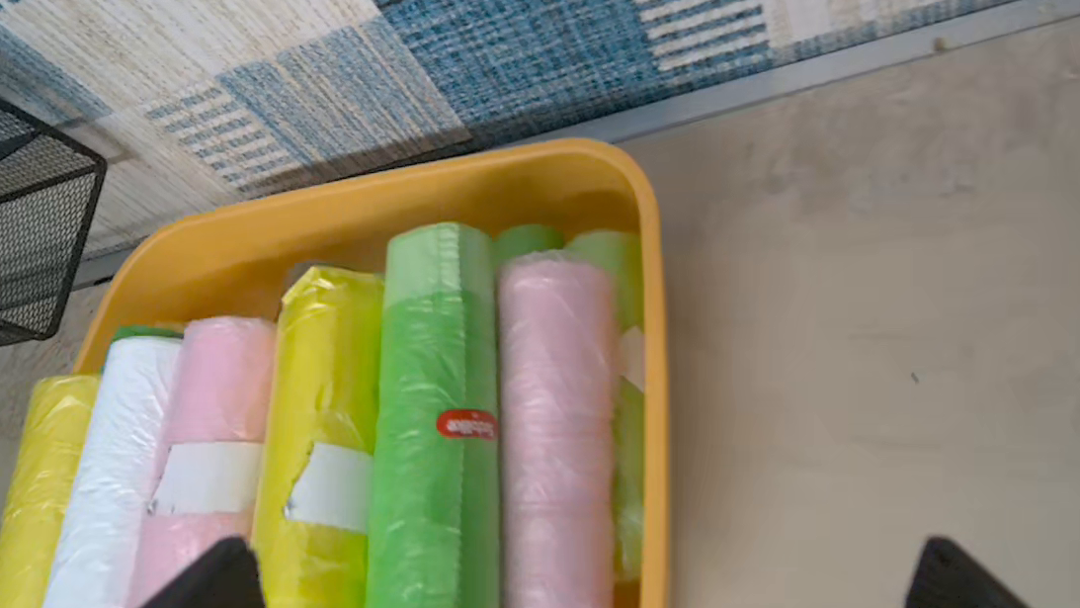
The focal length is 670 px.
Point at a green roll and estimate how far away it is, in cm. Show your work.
Position in the image: (439, 445)
Endpoints: (373, 470), (499, 470)
Apparent size = 499 - 373 = 126 px
True size ~ 4.3 cm
Depth = focal length * true size / apparent size = 670 * 4.3 / 126 = 22.9 cm
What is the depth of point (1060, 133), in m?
0.334
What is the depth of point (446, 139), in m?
0.480
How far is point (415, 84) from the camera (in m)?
0.439
